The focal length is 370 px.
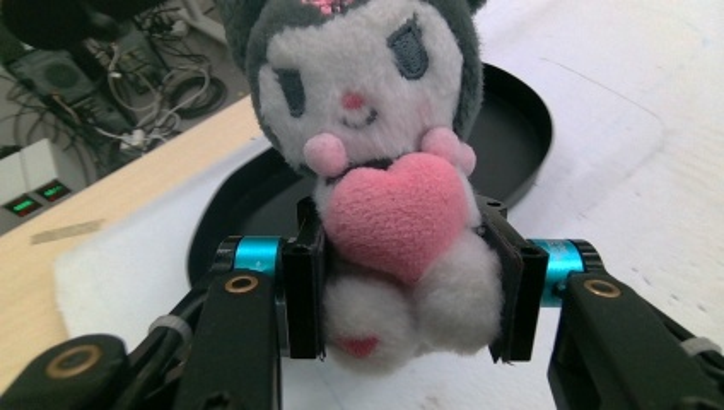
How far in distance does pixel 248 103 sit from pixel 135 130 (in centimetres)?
124.0

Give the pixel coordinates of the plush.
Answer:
[385,171]

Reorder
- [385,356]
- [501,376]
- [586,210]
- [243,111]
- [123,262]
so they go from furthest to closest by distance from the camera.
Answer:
[243,111] > [123,262] > [586,210] > [501,376] > [385,356]

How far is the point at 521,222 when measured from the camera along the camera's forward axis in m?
0.27

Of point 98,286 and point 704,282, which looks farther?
point 98,286

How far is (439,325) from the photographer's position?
2.86 inches

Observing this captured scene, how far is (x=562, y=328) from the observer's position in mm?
72

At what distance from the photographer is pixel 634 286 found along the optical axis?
23.5 centimetres

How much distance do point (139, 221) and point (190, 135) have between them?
0.381 feet

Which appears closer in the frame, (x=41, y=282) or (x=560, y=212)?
(x=560, y=212)

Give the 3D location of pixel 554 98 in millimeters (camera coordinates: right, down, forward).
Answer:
(175, -96, 332)

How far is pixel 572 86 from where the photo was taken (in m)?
0.34

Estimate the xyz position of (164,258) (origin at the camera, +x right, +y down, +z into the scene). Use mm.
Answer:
(-154, 43, 290)

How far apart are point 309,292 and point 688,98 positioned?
15.48 inches

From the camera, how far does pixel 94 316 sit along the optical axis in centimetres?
27.0

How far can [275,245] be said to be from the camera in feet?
0.28

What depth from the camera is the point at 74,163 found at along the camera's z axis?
127.5 centimetres

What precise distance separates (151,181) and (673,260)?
43.2cm
